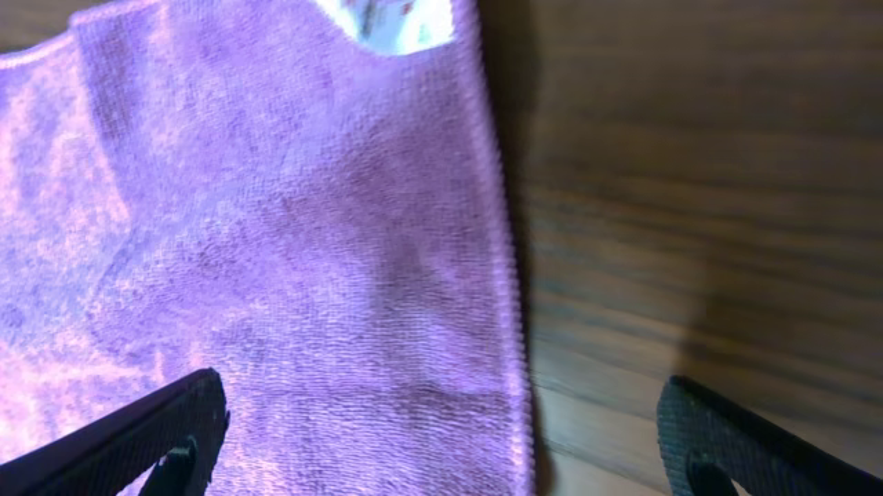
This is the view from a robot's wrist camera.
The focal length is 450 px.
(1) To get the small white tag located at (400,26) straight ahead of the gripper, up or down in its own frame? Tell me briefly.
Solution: It's up.
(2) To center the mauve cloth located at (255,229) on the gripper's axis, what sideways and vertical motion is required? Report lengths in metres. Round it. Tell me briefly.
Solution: The gripper should go 0.05 metres left and 0.02 metres up.
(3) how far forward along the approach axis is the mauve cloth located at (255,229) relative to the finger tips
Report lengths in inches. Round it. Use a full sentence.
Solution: To be level with the mauve cloth located at (255,229), the gripper must still advance 2 inches.
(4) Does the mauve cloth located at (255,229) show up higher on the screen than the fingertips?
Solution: Yes.
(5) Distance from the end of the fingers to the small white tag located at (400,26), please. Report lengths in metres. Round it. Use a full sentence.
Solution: The small white tag located at (400,26) sits 0.09 metres from the gripper's fingertips.
